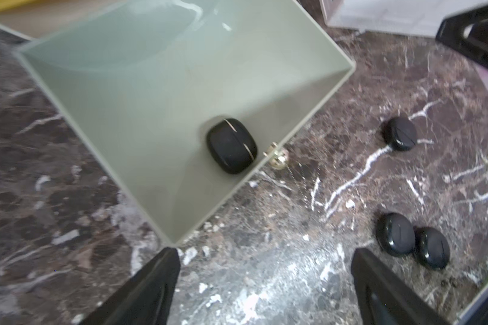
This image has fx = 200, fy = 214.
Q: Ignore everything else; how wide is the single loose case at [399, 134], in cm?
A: approximately 4.9cm
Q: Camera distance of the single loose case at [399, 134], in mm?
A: approximately 286mm
